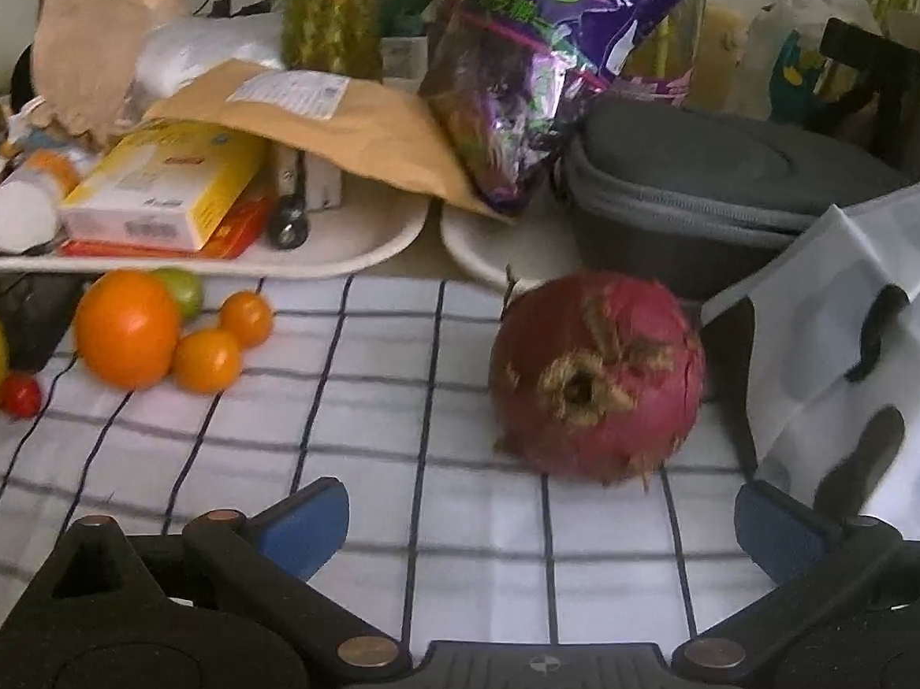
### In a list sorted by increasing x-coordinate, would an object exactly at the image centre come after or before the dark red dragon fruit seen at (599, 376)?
before

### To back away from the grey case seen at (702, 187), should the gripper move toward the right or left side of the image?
left

